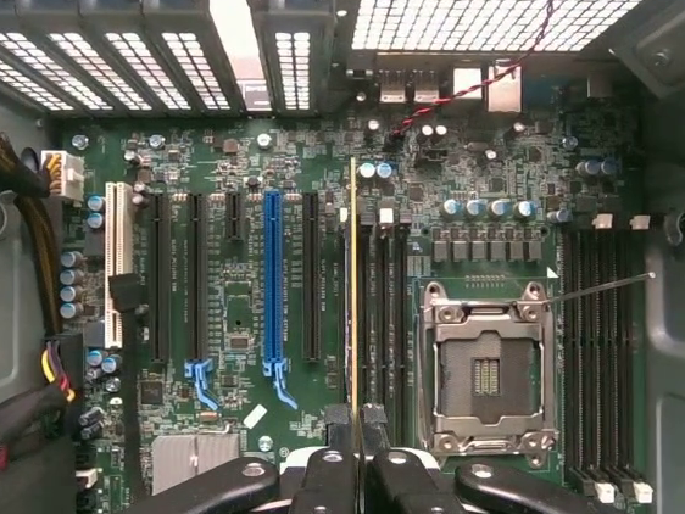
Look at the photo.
**Point to the silver processor socket. Don't guess: give "n/a" if it isn't shown.**
(483, 368)

**Point to the green motherboard. Don't guess: give "n/a" if it isn't shown.**
(240, 327)

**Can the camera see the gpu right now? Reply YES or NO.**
NO

